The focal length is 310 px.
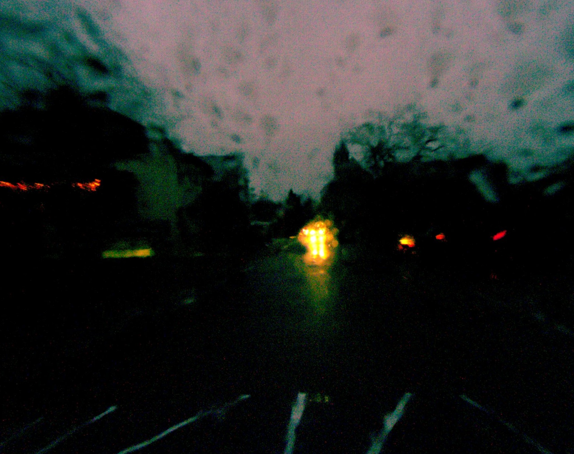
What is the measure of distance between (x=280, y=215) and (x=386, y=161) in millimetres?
34512

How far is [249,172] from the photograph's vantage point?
89.1 feet

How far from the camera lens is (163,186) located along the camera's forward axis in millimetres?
19185

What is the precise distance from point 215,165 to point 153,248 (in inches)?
942

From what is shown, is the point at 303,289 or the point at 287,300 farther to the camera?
the point at 303,289

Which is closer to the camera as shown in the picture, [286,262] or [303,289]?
[303,289]

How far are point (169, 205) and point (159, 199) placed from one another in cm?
70

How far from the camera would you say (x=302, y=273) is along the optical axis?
11.9 metres

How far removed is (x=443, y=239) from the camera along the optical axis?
1375cm

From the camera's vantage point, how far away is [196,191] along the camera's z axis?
82.2ft

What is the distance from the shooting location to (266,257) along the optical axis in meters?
19.1

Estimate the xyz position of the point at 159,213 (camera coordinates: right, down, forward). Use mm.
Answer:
(-7643, -755, 19241)

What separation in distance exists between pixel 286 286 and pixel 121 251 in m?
9.96

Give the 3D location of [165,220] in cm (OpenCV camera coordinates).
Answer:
(-730, -34, 1931)

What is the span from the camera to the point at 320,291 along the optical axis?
27.3 ft

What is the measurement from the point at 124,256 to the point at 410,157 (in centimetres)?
2739

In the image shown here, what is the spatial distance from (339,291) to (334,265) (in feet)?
19.1

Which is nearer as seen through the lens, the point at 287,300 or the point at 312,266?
the point at 287,300

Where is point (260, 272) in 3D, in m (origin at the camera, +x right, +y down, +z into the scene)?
(-1.02, 1.80, 12.31)

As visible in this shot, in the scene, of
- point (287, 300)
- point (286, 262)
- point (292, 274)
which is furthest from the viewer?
point (286, 262)

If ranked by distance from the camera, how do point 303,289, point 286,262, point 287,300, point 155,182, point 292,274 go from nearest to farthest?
point 287,300
point 303,289
point 292,274
point 286,262
point 155,182

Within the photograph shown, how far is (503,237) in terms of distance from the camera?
15.8 metres

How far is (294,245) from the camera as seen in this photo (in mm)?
30519
